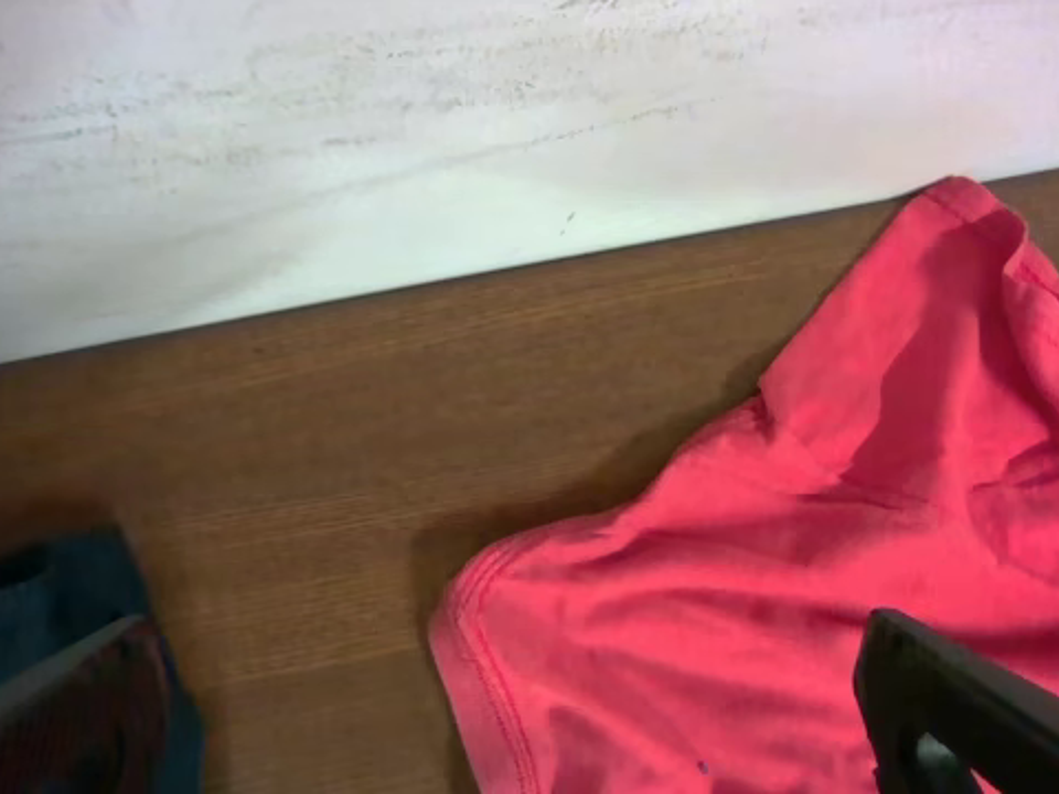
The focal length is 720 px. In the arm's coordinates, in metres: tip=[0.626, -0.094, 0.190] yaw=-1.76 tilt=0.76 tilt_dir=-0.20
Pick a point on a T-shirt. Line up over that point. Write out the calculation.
T-shirt: pixel (958, 475)
Where the gripper would land: (508, 631)
Gap right in the image ≈ 0.179 m
Gap up in the image ≈ 0.061 m
Image right, in the arm's axes = (cos(yaw), sin(yaw)) = (cos(-1.76), sin(-1.76)) = (-0.188, -0.982)
Image up, in the arm's axes = (-sin(yaw), cos(yaw)) = (0.982, -0.188)
Move = gap right × image right + gap up × image up = 0.179 × (-0.188, -0.982) + 0.061 × (0.982, -0.188) = (0.026, -0.187) m
Target = tip + move = (0.626, -0.094) + (0.026, -0.187) = (0.652, -0.281) m
Length of the move = √(0.026² + (-0.187)²) = 0.189 m
Already lined up (within 0.02 m)? 0.189 ≥ 0.02, so no
